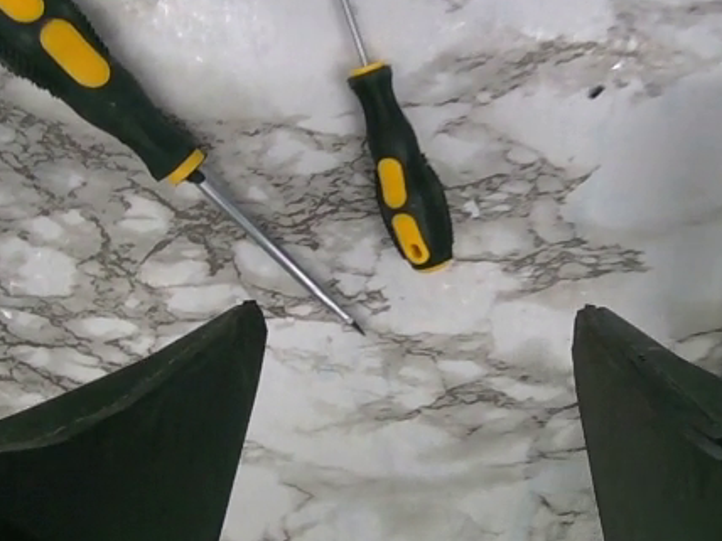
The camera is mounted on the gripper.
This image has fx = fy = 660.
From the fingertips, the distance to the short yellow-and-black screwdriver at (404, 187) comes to 111mm.
